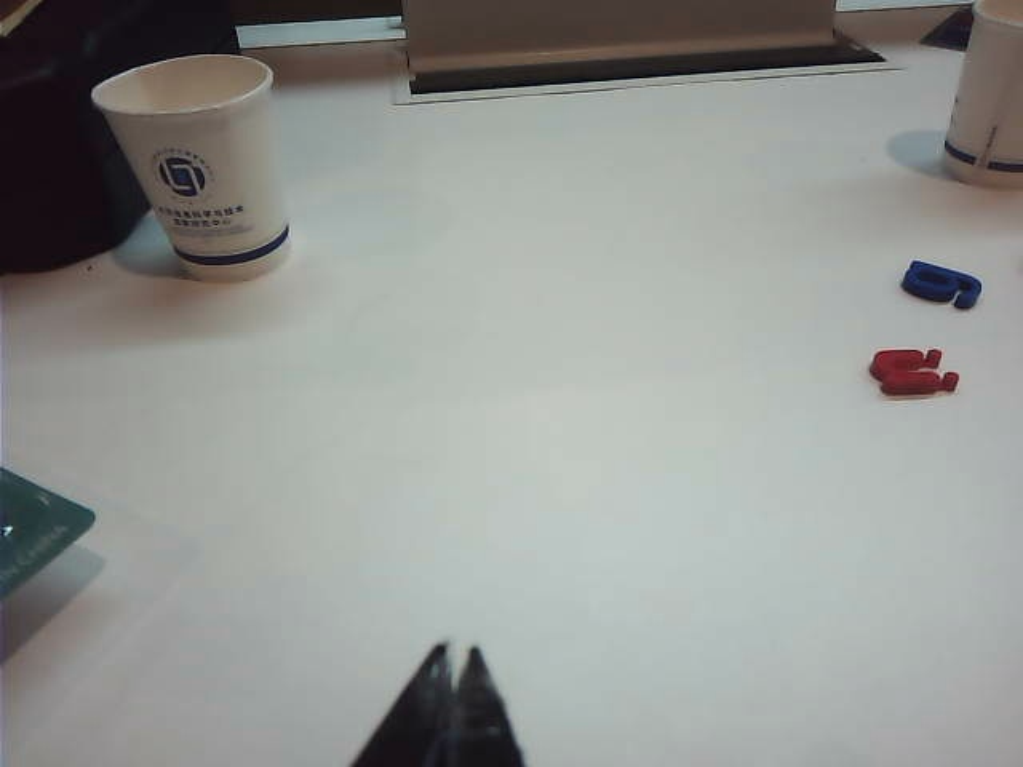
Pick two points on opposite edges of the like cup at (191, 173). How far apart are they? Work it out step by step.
True span: about 10.2 cm
Endpoints: (179, 58), (203, 279)
Span in the image = sqrt((203 - 179)^2 + (279 - 58)^2) = 222 px
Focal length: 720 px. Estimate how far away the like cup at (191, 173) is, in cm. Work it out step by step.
Depth = focal length * true span / span in the image = 720 * 10.2 / 222 = 33.1 cm
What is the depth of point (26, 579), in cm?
19.7
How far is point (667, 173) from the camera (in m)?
0.432
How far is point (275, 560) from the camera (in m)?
0.229
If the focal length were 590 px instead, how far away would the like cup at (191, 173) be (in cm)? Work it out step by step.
Depth = focal length * true span / span in the image = 590 * 10.2 / 222 = 27.1 cm
